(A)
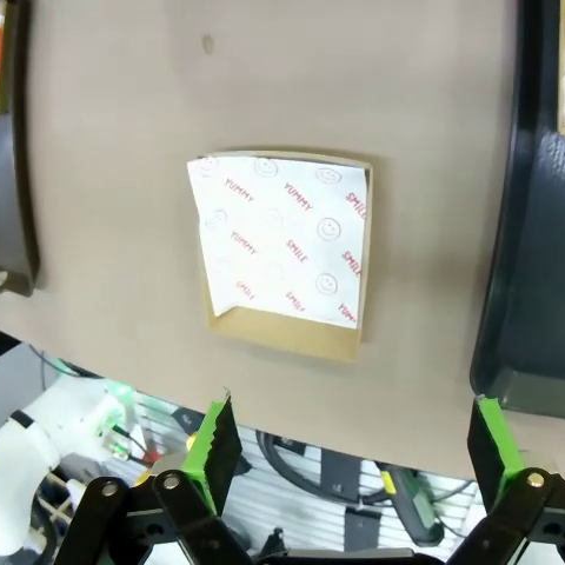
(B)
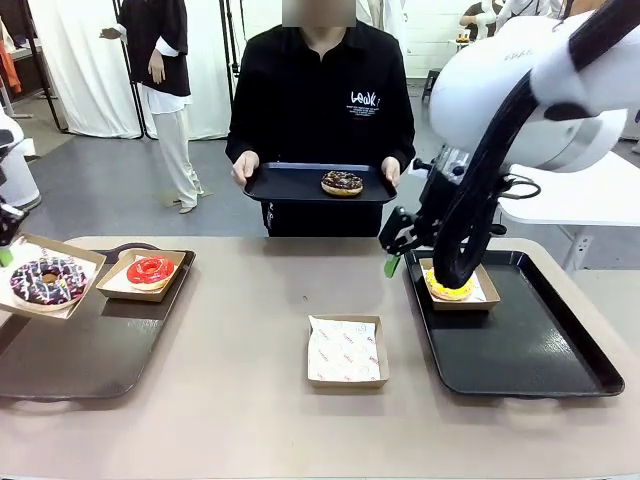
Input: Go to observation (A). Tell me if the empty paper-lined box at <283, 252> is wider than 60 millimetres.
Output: Yes.
